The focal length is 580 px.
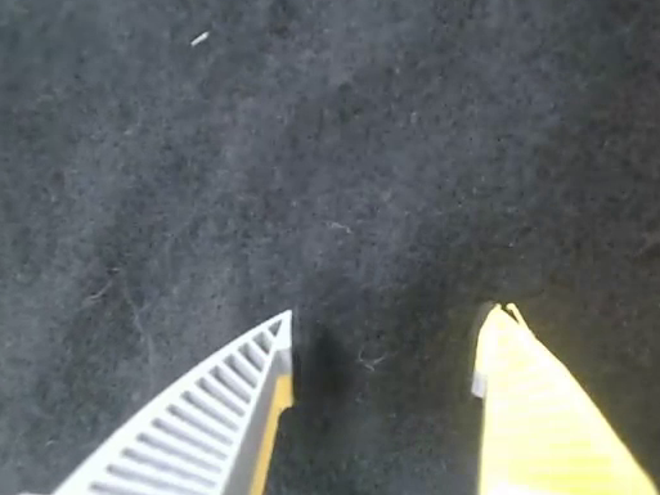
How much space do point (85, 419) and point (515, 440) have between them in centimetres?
9.3

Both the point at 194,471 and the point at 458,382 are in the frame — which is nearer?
the point at 194,471

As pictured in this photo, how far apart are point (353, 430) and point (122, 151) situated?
0.263ft

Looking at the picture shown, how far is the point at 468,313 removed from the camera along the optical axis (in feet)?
0.428

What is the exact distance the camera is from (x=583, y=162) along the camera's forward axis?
5.06 inches

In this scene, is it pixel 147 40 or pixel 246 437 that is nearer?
pixel 246 437

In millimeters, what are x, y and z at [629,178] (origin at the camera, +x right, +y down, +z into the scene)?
(66, -15, 129)

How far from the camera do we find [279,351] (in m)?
0.113

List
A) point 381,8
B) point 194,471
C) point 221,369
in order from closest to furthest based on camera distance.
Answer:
point 194,471 → point 221,369 → point 381,8

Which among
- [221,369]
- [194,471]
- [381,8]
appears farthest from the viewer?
[381,8]

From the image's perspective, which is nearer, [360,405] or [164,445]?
[164,445]

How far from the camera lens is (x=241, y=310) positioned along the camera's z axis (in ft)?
0.427

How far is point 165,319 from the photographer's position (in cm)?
13.1

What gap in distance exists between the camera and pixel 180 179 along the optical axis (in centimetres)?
12.9

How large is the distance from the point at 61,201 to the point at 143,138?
0.023m

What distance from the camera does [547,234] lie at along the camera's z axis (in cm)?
12.9

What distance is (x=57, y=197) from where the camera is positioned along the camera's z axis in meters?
0.129

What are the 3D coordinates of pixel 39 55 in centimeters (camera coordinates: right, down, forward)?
(-6.3, -4.2, 12.7)

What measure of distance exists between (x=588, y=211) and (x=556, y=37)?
3.8 centimetres

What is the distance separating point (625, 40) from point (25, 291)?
14.2cm

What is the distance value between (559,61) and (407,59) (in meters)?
0.033

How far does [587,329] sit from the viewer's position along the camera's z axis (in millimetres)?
131

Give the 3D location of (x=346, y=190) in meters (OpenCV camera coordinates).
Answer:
(0.004, -0.013, 0.129)
